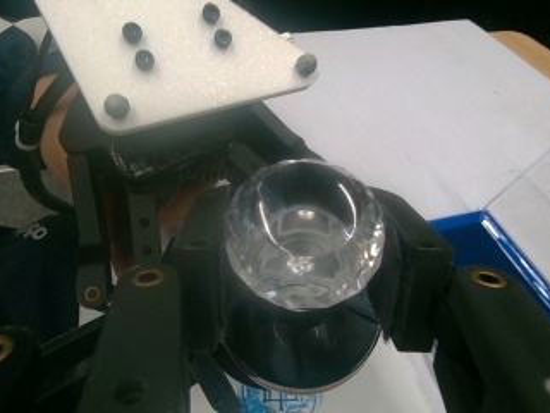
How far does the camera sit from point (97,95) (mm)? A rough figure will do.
92 mm
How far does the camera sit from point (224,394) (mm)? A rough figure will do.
121 mm
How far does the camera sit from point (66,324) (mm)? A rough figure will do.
249 mm
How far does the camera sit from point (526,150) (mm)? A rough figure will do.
343 mm
